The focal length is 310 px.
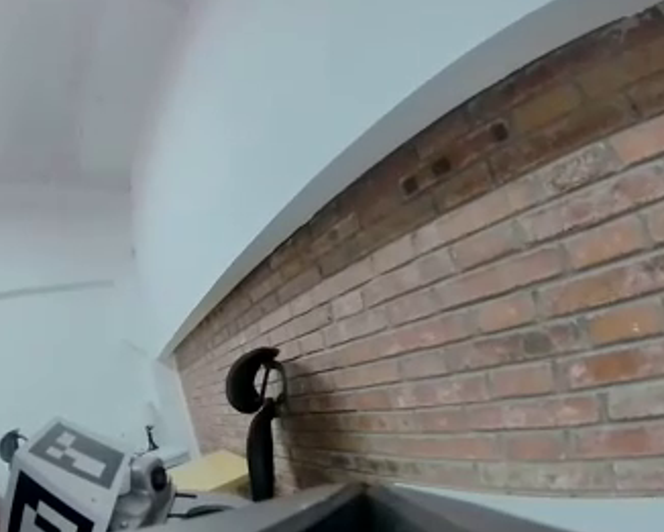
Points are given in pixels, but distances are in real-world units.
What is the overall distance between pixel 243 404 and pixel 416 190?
59.8 cm

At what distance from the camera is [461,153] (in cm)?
51.1

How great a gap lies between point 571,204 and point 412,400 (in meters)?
0.46

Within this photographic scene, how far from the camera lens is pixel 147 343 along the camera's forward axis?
212.0 cm

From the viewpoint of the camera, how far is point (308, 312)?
847 millimetres

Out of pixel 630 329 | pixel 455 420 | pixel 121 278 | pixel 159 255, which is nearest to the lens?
pixel 630 329

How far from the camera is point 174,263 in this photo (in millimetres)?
1379

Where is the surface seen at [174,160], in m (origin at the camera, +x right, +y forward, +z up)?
(-0.703, 1.353, 0.487)

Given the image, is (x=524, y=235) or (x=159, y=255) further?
(x=159, y=255)

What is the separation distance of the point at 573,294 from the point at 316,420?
740 millimetres

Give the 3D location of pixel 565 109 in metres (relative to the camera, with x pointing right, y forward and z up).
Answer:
(0.331, 0.376, 0.255)

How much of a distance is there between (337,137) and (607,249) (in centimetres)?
46.2

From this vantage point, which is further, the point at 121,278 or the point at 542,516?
the point at 121,278

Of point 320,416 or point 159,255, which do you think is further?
point 159,255

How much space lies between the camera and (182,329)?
1.45 m

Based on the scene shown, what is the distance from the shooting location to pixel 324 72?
56.8 centimetres

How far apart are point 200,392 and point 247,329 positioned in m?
0.89

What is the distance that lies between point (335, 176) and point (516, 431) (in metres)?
0.57

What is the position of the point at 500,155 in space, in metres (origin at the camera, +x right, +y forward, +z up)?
(0.264, 0.459, 0.190)

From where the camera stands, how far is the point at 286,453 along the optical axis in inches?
38.08

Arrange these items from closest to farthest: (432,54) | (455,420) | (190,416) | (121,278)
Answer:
(432,54), (455,420), (190,416), (121,278)

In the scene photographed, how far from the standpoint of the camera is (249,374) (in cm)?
72.5

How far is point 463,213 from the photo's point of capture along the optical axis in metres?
0.51
